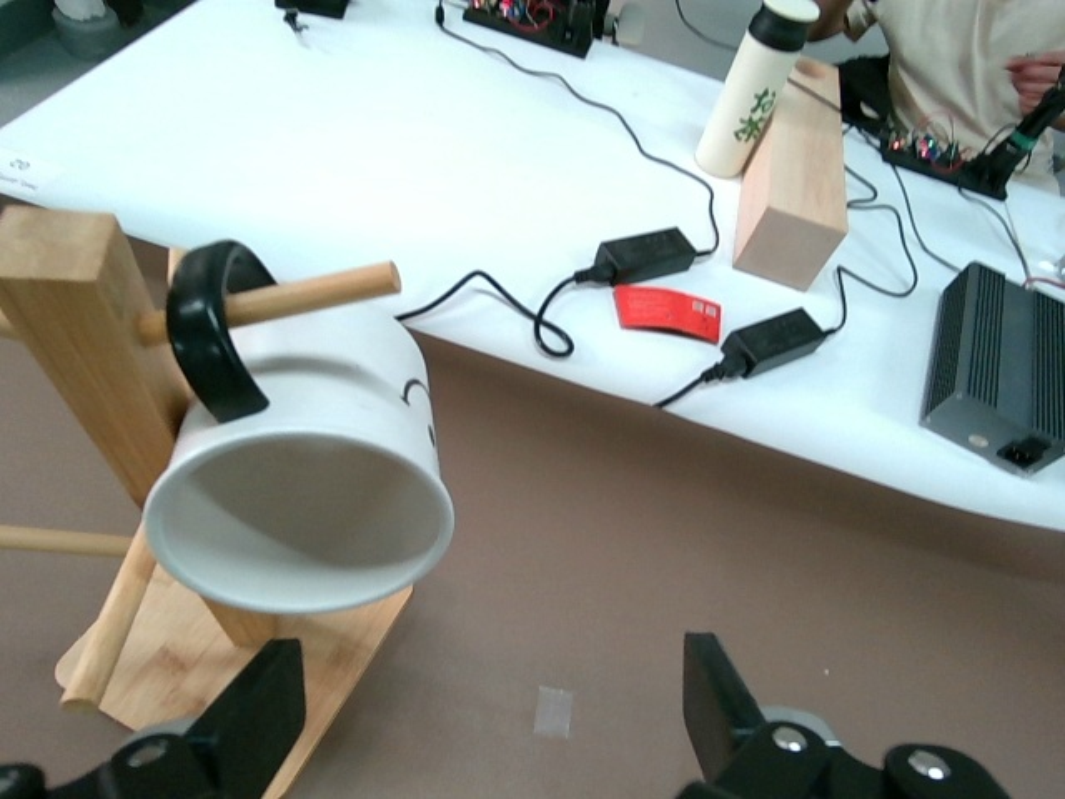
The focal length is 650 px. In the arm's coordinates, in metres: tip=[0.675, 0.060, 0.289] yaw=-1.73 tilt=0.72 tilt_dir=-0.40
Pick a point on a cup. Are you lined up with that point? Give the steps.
Cup: pixel (302, 506)
Spot straight below the gripper: (432, 767)
Offset right in the image ≈ -0.068 m
Offset up in the image ≈ 0.070 m
Image right, in the arm's axes = (cos(yaw), sin(yaw)) = (cos(-1.73), sin(-1.73)) = (-0.159, -0.987)
Image up, in the arm's axes = (-sin(yaw), cos(yaw)) = (0.987, -0.159)
Move = offset right * image right + offset up * image up = -0.068 * (-0.159, -0.987) + 0.070 * (0.987, -0.159) = (0.080, 0.056) m
New position = tip + move = (0.675, 0.060) + (0.080, 0.056) = (0.755, 0.116) m
Length of the move = sqrt(0.080^2 + 0.056^2) = 0.098 m
Lined up (within 0.02 m)? 0.098 >= 0.02, so no
